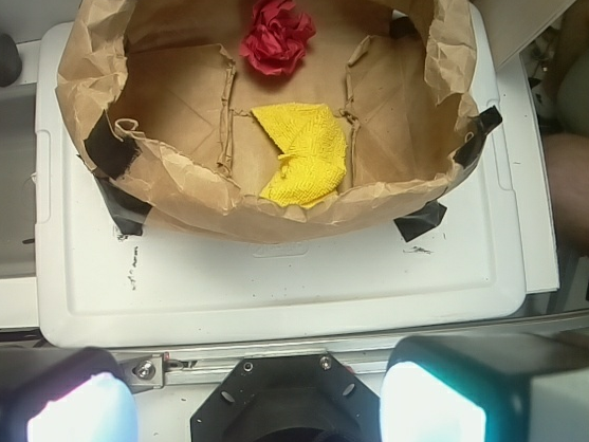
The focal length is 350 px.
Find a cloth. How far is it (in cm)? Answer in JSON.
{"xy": [306, 152], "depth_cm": 26.3}
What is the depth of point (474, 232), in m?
0.292
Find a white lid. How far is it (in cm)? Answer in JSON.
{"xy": [272, 289], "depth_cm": 29.3}
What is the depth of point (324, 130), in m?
0.272
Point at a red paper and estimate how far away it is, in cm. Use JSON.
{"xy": [276, 33], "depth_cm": 26.5}
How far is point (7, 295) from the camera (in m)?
0.305
